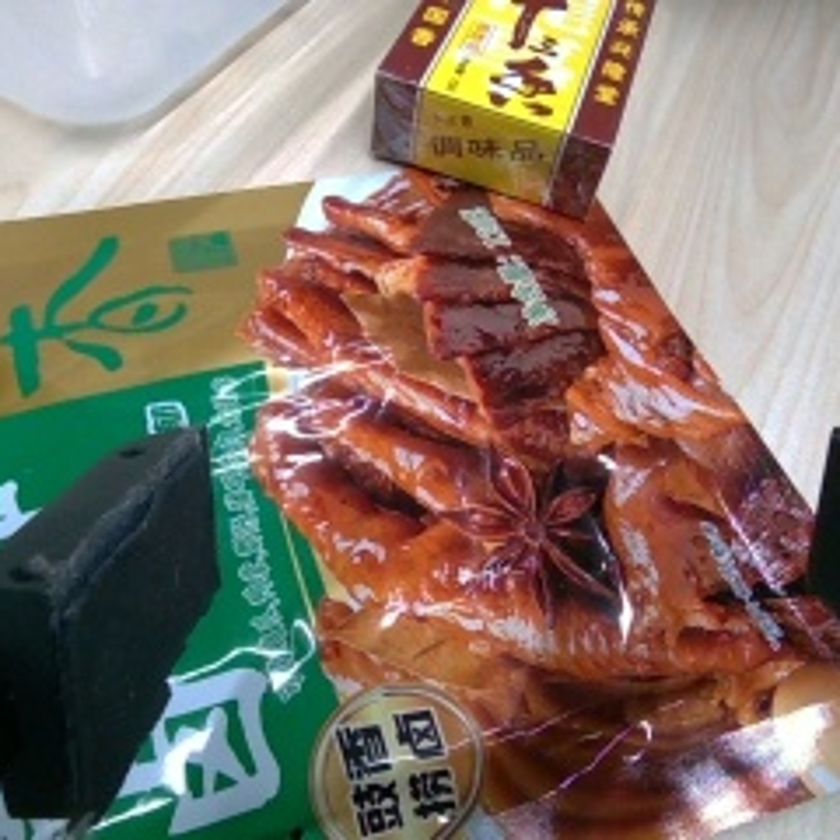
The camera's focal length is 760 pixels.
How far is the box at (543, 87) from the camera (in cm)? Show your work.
Physical span ≈ 5.7 cm
Endpoints: (398, 43), (622, 111)
Span in the image = √((622 − 398)² + (111 − 43)²) = 234 px
Distance from the camera = focal length × physical span ÷ span in the image = 760 × 5.7 ÷ 234 = 18.5 cm
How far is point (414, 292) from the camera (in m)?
0.166
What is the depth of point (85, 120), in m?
0.184
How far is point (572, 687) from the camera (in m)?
0.124
